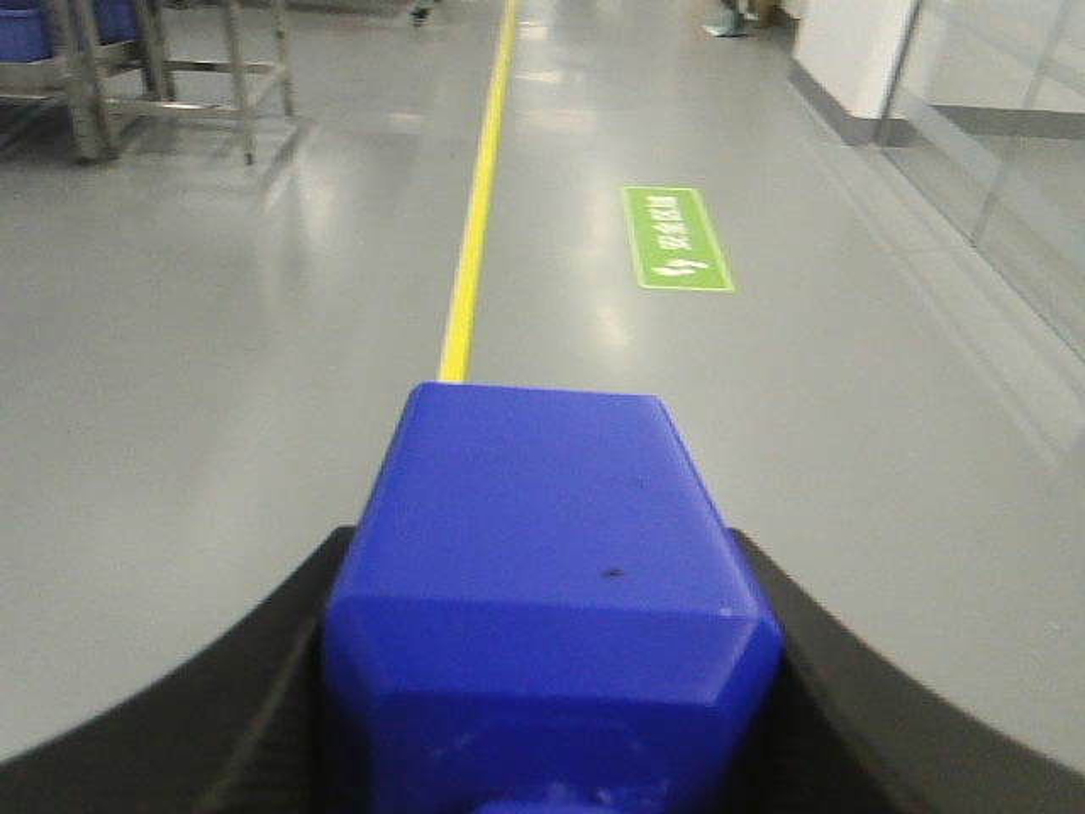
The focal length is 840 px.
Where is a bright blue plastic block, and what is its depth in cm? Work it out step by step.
Position in the image: (551, 635)
Edge pixels: (331, 598), (762, 598)
Size in pixels = 762 - 331 = 431 px
Real size ≈ 4.8 cm
Distance = focal length · real size / size in pixels = 840 · 4.8 / 431 = 9.4 cm
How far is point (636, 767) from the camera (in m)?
0.09
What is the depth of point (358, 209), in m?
2.67
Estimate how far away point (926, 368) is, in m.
2.06
